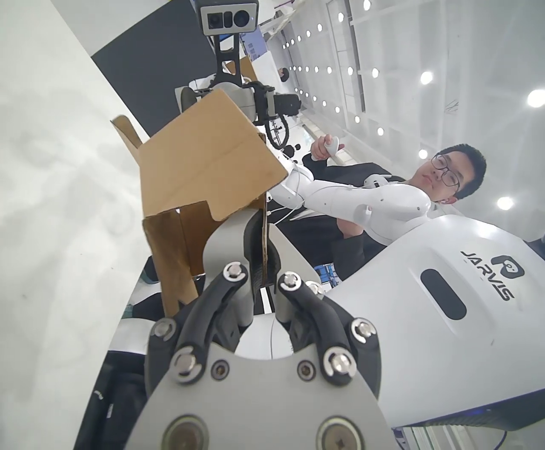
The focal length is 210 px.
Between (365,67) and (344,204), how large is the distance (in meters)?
6.530

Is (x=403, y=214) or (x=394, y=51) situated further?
(x=394, y=51)

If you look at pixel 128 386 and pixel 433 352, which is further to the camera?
pixel 128 386

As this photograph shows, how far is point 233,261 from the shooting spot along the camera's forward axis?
0.097 metres

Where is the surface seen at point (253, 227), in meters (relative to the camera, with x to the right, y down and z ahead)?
(-0.007, 0.000, 0.115)

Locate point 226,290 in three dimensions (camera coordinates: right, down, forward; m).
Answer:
(-0.016, 0.025, 0.081)

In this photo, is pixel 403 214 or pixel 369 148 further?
pixel 369 148

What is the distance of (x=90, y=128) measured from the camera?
0.392 metres

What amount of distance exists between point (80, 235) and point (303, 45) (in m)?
8.696

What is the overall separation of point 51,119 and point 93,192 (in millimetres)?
139

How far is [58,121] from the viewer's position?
33.1 cm

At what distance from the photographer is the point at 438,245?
0.273 m

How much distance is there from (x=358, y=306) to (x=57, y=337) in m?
0.419

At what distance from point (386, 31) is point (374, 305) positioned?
626.0cm

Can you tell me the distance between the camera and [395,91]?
4611mm

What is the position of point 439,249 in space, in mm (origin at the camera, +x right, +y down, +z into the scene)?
(237, 29, 268)

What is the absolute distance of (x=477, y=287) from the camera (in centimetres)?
21.6

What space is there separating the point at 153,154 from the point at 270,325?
354 mm

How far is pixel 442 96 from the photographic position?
375.7 centimetres

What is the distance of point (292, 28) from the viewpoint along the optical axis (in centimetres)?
608.6

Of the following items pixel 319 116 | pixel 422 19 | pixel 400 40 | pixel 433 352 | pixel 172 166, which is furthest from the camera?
pixel 319 116

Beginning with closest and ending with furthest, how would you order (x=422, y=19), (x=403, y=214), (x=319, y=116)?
(x=403, y=214), (x=422, y=19), (x=319, y=116)

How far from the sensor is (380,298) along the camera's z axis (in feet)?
0.985
